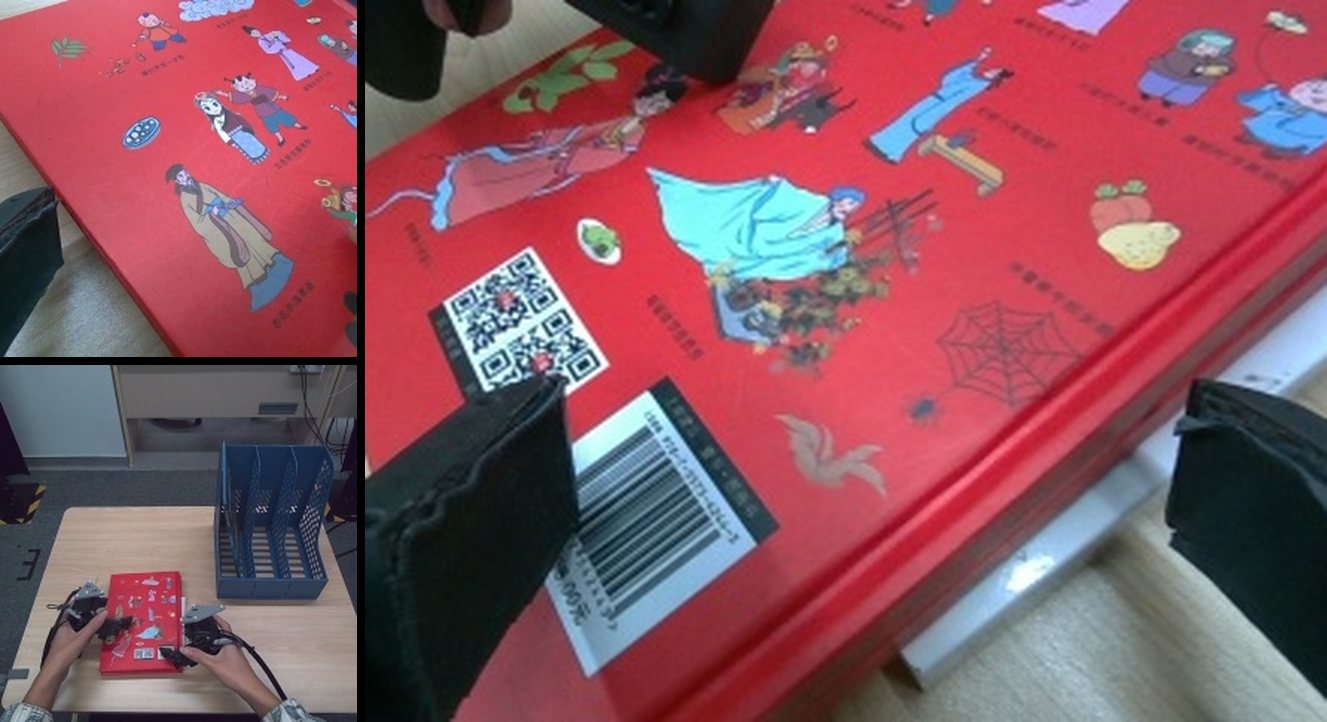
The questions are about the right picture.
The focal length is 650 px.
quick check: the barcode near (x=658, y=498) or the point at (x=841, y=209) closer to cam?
It looks like the barcode near (x=658, y=498) is nearer.
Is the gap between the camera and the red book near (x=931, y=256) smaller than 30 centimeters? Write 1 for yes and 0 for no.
1
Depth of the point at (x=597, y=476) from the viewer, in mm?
The point at (x=597, y=476) sits about 100 millimeters away.
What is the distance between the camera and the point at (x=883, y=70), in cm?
About 14.6 centimeters from the camera.
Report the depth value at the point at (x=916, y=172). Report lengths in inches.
Roughly 5.0 inches.
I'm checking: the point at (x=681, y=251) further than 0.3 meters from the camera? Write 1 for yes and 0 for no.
0
